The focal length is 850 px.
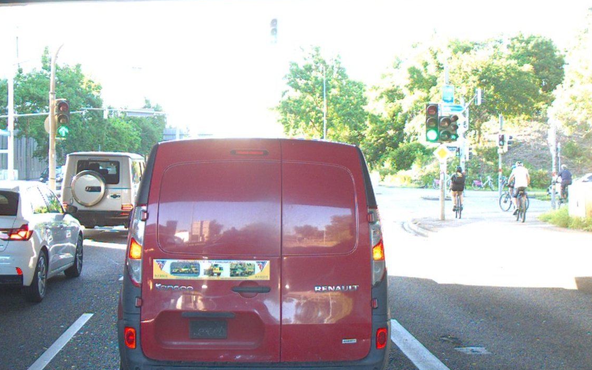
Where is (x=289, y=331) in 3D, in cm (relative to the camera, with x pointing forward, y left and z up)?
(506, 4, -83)

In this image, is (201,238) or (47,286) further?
(47,286)

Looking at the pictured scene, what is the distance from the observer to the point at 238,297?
5.07m

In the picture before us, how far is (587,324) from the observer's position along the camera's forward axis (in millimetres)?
9151

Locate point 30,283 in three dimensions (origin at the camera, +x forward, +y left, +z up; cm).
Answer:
(971, 308, -110)

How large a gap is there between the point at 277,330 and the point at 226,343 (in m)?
0.31

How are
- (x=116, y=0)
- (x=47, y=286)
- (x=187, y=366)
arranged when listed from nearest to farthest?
(x=187, y=366) → (x=47, y=286) → (x=116, y=0)

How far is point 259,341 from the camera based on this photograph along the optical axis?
5.00 metres

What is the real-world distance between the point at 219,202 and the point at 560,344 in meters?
4.48

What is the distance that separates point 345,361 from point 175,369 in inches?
40.1

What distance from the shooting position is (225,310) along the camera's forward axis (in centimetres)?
508

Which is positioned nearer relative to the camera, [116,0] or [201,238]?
[201,238]

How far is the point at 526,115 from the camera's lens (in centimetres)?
7508

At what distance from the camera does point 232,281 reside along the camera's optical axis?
5078 mm

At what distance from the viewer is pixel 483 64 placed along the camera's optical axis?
6980 centimetres

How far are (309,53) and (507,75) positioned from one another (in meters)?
17.1

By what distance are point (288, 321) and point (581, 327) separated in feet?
16.7

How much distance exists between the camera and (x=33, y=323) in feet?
28.4

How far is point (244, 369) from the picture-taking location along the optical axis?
5030mm

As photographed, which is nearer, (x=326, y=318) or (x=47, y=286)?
(x=326, y=318)

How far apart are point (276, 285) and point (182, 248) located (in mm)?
603

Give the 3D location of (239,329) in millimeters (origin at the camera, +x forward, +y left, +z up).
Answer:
(5009, 335, -816)

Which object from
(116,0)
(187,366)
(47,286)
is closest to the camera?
(187,366)
